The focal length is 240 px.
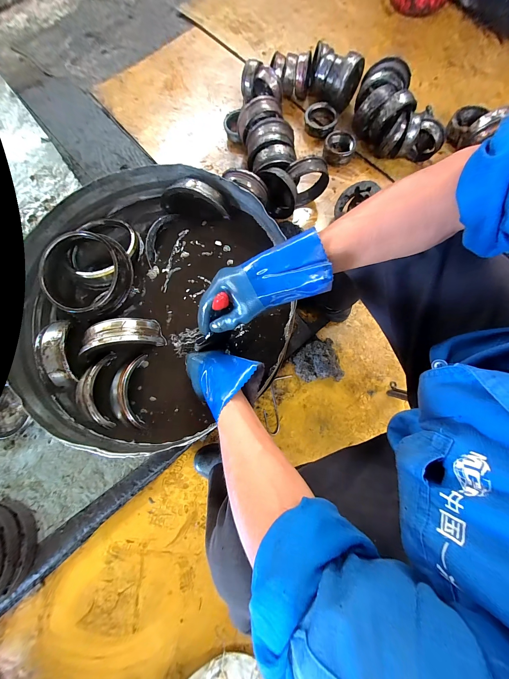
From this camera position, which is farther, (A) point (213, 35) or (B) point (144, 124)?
(A) point (213, 35)

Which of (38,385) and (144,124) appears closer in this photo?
(38,385)

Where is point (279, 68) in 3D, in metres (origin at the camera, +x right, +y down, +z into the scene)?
(0.116, -1.246, 1.099)

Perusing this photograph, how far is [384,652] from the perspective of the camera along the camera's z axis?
0.444ft

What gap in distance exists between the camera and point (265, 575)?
188mm

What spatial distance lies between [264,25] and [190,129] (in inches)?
35.91

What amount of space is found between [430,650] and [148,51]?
87.13 inches

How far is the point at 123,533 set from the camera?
2.361ft

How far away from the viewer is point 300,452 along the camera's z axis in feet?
2.54

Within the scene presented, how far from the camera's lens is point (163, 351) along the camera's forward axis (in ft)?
1.63

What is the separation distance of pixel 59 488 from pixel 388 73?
190.0 cm

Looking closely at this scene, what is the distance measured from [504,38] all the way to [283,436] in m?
2.34

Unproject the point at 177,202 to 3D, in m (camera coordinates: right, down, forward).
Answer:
(-0.180, -0.319, 0.556)

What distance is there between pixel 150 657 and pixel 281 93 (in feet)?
7.02

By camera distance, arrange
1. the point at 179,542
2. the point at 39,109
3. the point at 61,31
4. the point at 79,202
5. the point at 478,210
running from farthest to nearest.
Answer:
the point at 61,31 > the point at 39,109 > the point at 179,542 > the point at 79,202 > the point at 478,210

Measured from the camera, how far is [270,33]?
1377 millimetres

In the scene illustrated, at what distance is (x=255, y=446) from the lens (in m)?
0.29

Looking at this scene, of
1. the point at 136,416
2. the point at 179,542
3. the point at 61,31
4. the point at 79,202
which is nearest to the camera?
the point at 136,416

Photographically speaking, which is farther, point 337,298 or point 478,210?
point 337,298

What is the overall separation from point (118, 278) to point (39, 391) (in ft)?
0.88

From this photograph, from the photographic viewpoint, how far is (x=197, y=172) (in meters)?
0.53

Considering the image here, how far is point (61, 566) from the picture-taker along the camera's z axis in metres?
0.68

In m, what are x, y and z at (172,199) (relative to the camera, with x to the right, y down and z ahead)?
(-0.189, -0.322, 0.549)
